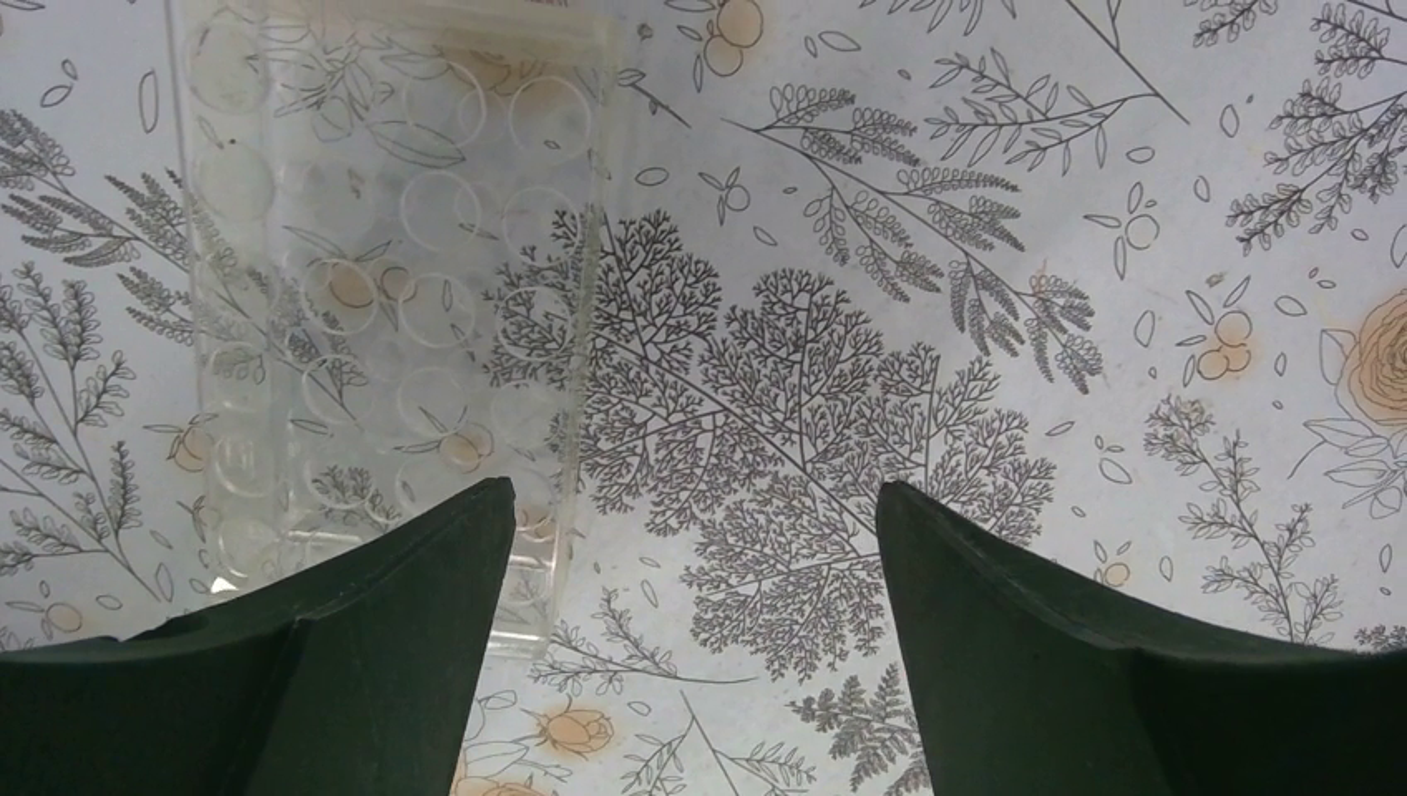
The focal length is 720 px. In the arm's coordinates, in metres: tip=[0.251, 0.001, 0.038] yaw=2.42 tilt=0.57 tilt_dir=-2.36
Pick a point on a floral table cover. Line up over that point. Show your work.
Floral table cover: at (1004, 232)
Spot straight below the gripper: (692, 437)
Gap right in the picture ≈ 0.073 m
Gap up in the picture ≈ 0.051 m
Picture right, in the arm's axes = (cos(yaw), sin(yaw)) = (cos(2.42), sin(2.42)) = (-0.751, 0.661)
Picture up, in the arm's axes = (-sin(yaw), cos(yaw)) = (-0.661, -0.751)
Move = gap right × picture right + gap up × picture up = 0.073 × (-0.751, 0.661) + 0.051 × (-0.661, -0.751) = (-0.089, 0.010) m
New position = tip + move = (0.251, 0.001) + (-0.089, 0.010) = (0.162, 0.011) m
Distance to move = √((-0.089)² + 0.010²) = 0.090 m
Lined up to begin with (within 0.02 m)? 0.090 ≥ 0.02, so no
